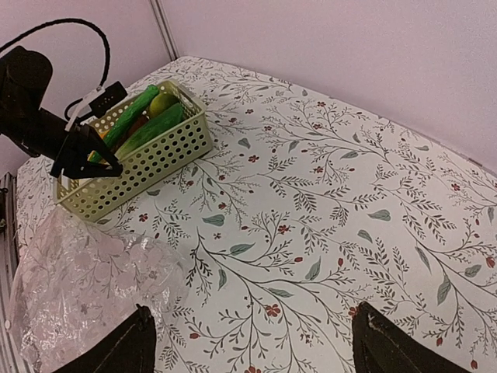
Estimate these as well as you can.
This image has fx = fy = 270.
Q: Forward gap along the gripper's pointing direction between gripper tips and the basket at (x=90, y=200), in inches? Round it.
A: 10 inches.
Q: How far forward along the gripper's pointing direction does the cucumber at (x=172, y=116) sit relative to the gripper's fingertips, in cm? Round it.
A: 38 centimeters.
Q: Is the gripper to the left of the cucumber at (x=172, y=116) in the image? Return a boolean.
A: False
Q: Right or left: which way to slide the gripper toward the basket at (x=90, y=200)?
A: Left.
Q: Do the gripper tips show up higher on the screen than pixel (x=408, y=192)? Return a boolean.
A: False.
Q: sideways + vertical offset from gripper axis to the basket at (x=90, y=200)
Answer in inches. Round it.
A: Left 10 inches; down 4 inches.
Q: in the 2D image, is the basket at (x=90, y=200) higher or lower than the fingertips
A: Higher.
